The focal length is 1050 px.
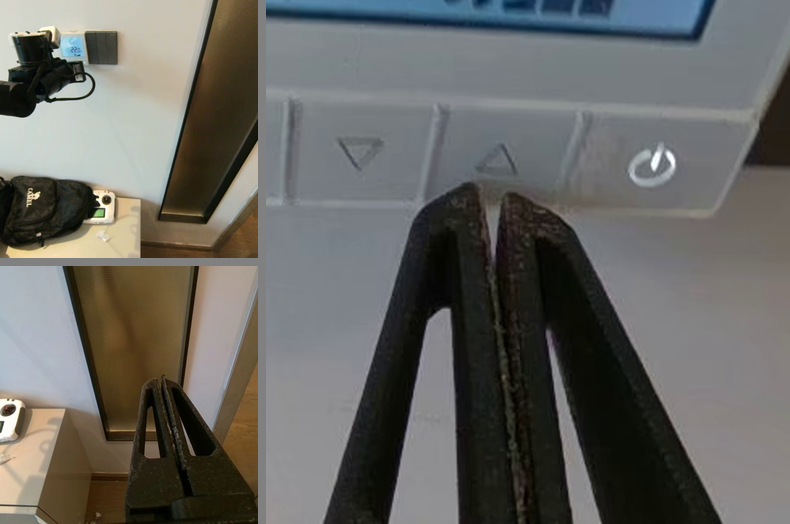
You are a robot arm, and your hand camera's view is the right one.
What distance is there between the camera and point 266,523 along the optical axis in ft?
0.64

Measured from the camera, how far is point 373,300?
0.517 ft

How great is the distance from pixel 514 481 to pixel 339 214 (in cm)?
6.5

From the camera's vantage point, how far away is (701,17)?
11.1cm

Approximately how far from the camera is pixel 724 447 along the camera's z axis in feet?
0.65

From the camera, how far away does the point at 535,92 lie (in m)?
0.11

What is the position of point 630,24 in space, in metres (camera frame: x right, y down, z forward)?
(0.010, -0.024, 0.110)

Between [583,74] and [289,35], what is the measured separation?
0.03 meters

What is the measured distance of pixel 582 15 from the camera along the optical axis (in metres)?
0.11

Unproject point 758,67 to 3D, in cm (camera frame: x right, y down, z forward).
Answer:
(2.4, -2.1, 11.7)

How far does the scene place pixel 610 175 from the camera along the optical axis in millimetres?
121

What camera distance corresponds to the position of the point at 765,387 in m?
0.19

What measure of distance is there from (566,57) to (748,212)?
0.06 m

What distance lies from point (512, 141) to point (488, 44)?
0.01m

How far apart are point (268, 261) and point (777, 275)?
0.08 metres

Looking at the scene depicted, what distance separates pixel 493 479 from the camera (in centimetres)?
8.8

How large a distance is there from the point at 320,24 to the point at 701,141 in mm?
45

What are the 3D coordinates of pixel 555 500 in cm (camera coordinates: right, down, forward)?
(0.2, 1.9, 8.6)
